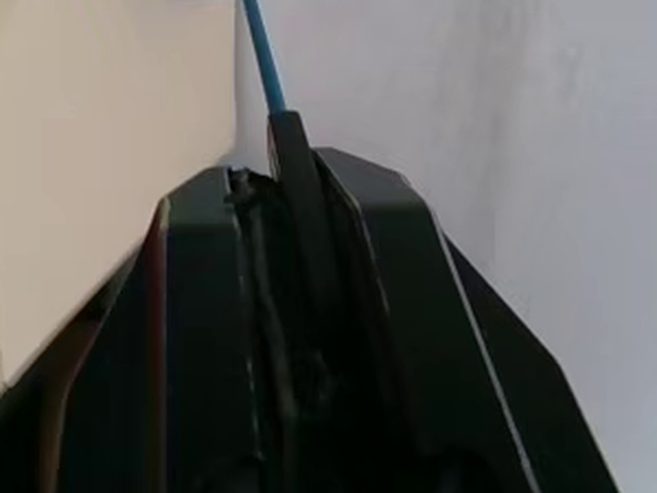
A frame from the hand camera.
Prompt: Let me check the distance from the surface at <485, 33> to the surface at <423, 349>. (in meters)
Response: Approx. 0.644 meters.

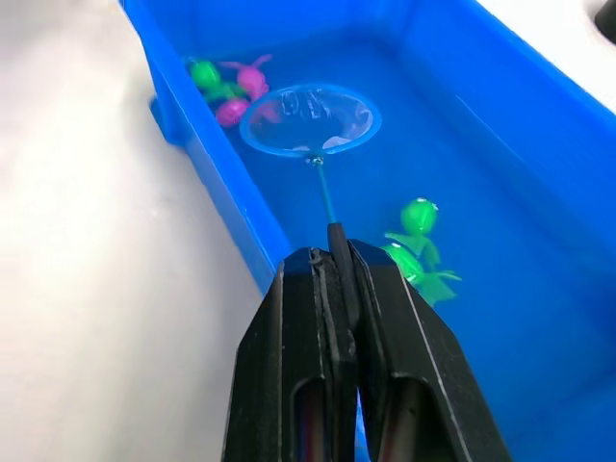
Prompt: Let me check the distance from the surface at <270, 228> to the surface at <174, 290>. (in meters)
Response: Approx. 0.094 meters.

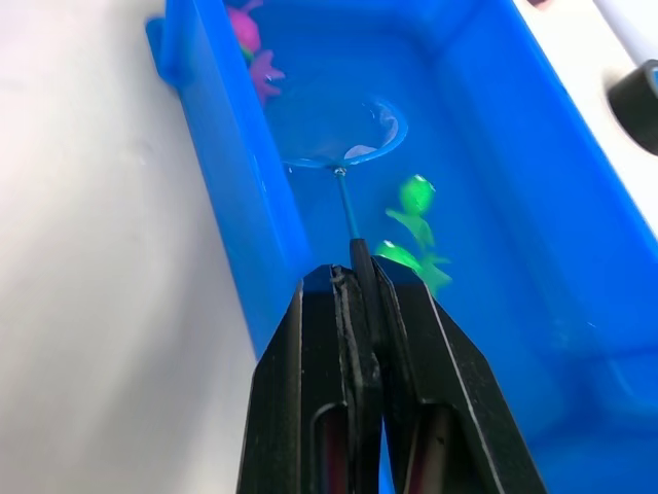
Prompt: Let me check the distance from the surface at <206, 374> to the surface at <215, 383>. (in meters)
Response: Approx. 0.005 meters.

